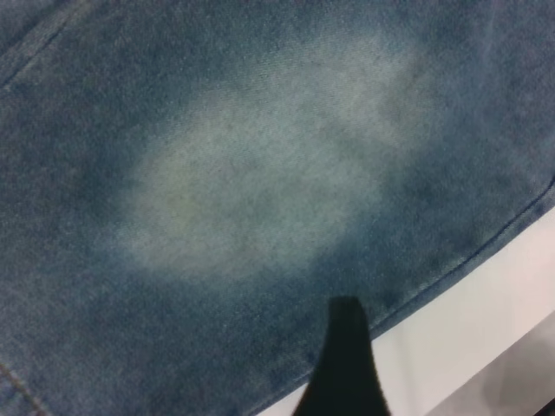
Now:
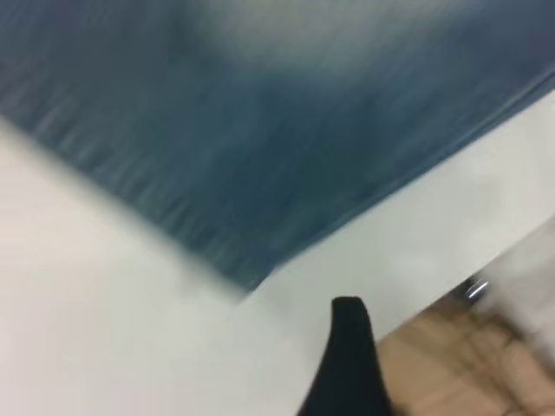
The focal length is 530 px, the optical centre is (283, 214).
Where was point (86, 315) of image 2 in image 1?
out of view
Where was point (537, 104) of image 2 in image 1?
[408, 320]
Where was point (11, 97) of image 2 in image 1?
out of view
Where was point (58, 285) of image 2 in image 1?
out of view
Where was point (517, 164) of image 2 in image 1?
[388, 371]
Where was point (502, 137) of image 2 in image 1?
[378, 344]
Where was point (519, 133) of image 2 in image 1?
[392, 343]
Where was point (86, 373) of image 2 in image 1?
out of view
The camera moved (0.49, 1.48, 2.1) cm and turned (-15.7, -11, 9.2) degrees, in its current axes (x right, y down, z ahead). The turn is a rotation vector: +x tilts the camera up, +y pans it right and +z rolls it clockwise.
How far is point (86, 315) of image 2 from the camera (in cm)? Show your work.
In image 1: out of view, so can't triangulate
Depth ~ 25.9 cm
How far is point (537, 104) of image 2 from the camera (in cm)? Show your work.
In image 1: (408, 320)
Lens distortion: small
With the camera's turn undone = (408, 320) rotated by (15.7, 11, -9.2) degrees = (525, 145)
Parallax in y = 145 - 104 = 41 px
Pixels from centre = 145 - 214 = -69 px
Depth = (focal length * move down - pixels from centre * move ahead) / parallax = (530 * 1.48 - (-69) * 2.1) / 41 = (784.4 - (-144.9)) / 41 = 929.3 / 41 = 22.7 cm
